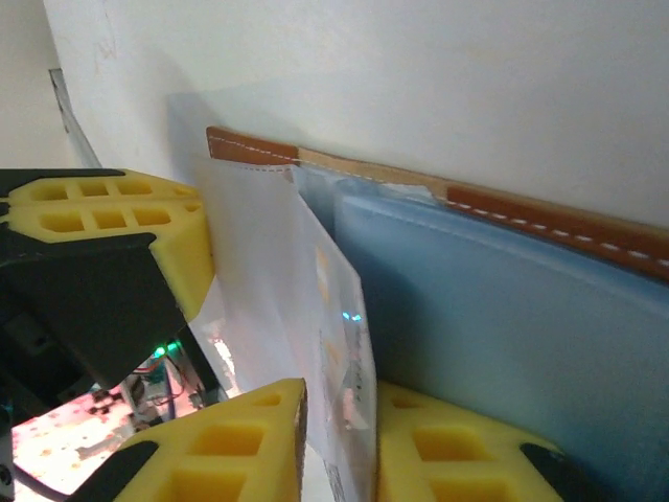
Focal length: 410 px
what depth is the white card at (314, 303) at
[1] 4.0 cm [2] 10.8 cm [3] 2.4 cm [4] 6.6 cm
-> 2
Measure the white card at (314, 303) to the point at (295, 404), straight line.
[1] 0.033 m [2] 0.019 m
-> 1
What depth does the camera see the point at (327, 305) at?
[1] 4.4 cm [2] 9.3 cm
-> 2
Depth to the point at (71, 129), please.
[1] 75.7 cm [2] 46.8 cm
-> 2
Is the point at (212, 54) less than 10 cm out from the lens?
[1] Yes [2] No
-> 2
